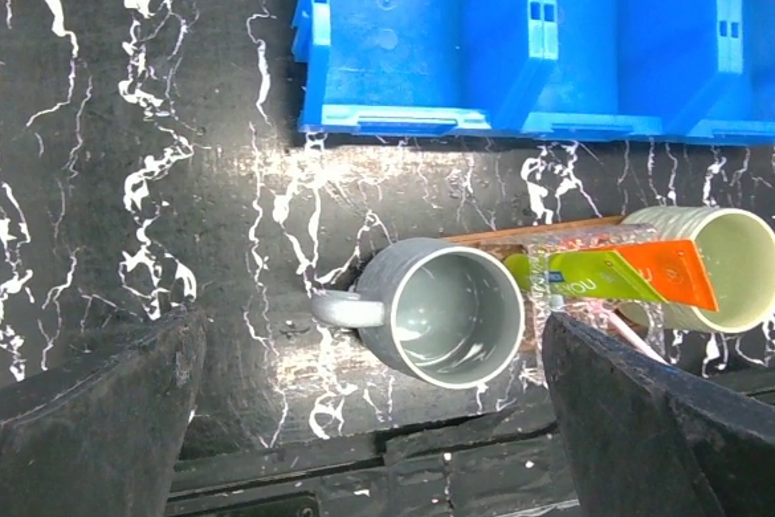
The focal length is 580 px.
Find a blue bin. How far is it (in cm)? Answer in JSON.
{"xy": [424, 13], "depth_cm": 46.9}
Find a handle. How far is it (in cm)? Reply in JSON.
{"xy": [342, 309], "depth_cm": 35.1}
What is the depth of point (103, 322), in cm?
41.4
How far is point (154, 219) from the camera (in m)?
0.421
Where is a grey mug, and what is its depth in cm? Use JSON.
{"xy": [431, 308], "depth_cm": 45.9}
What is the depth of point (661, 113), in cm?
46.4
